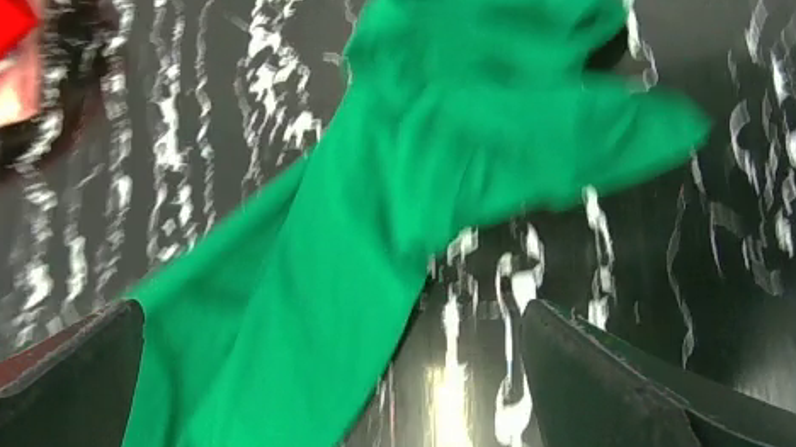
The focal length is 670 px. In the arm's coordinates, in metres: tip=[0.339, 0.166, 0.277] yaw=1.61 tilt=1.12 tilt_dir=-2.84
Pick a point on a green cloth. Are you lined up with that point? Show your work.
Green cloth: pixel (471, 123)
Spot straight below the gripper: (559, 336)
Offset right in the picture ~ -0.031 m
Offset up in the picture ~ 0.119 m
Picture right, in the arm's axes = (cos(yaw), sin(yaw)) = (cos(1.61), sin(1.61)) = (-0.039, 0.999)
Picture up, in the arm's axes = (-sin(yaw), cos(yaw)) = (-0.999, -0.039)
Move = offset right * picture right + offset up * picture up = -0.031 * (-0.039, 0.999) + 0.119 * (-0.999, -0.039) = (-0.118, -0.036) m
Target = tip + move = (0.339, 0.166) + (-0.118, -0.036) = (0.221, 0.130) m
Length of the move = sqrt((-0.118)**2 + (-0.036)**2) = 0.123 m
Lined up (within 0.02 m)? 0.123 >= 0.02, so no
